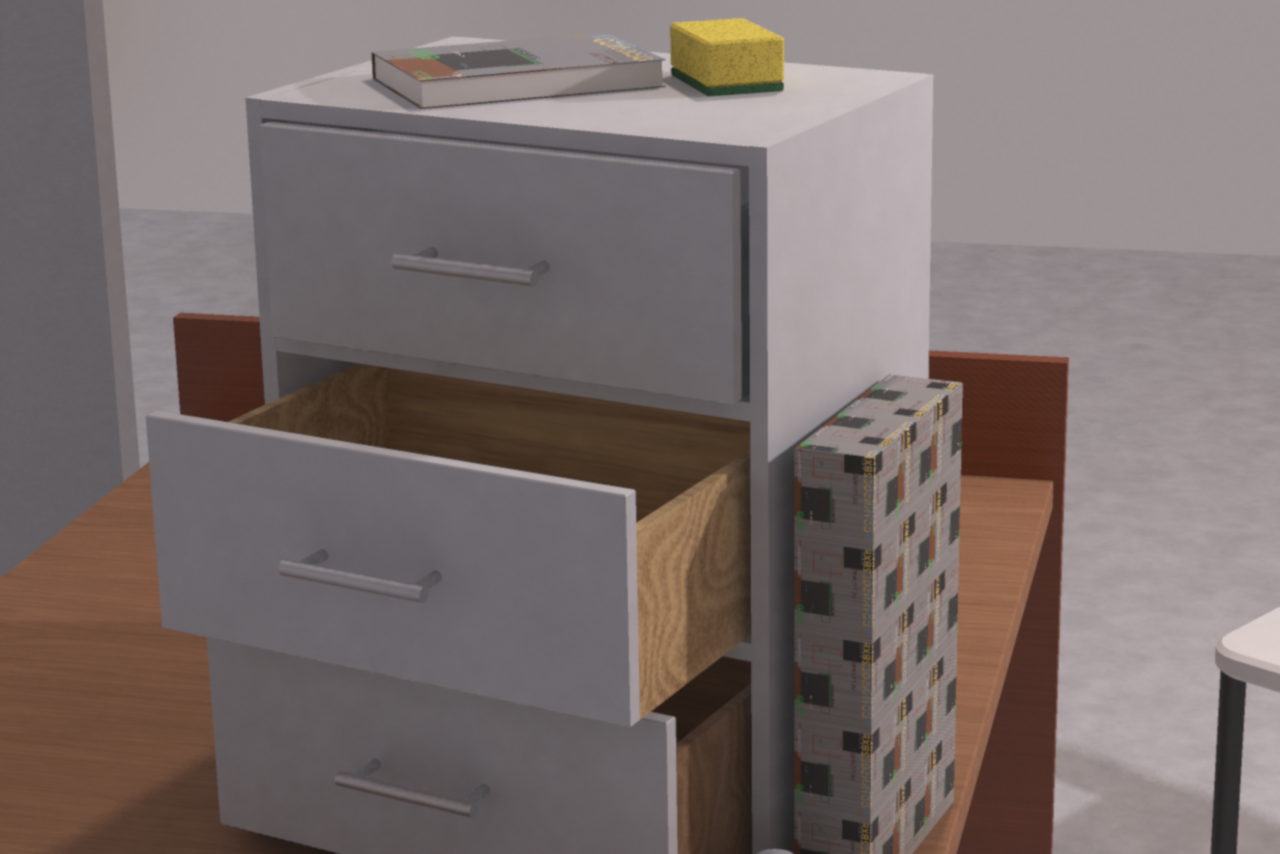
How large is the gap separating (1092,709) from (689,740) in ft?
7.025

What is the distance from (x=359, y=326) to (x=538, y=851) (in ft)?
1.254

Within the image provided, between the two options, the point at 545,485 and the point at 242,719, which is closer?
the point at 545,485

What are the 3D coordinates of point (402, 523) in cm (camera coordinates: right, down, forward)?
(-15.1, 6.1, 169.8)

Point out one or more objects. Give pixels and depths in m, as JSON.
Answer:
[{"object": "book", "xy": [516, 70], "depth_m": 1.832}, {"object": "sponge", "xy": [727, 57], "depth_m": 1.829}]

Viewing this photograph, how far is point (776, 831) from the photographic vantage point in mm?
1831

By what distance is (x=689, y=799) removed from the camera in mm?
1750

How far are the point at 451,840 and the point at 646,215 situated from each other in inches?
17.70

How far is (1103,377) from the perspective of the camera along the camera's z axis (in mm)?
5302

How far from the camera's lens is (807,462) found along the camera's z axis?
1730mm

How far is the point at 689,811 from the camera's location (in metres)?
1.753

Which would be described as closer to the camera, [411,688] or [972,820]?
[411,688]

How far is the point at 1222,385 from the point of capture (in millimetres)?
5237

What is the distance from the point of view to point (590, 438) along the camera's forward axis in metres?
1.940

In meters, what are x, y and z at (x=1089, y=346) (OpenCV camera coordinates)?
(0.929, -0.166, 5.509)

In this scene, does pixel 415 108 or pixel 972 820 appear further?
pixel 972 820

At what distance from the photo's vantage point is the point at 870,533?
1725mm

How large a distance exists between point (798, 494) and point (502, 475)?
0.209 meters
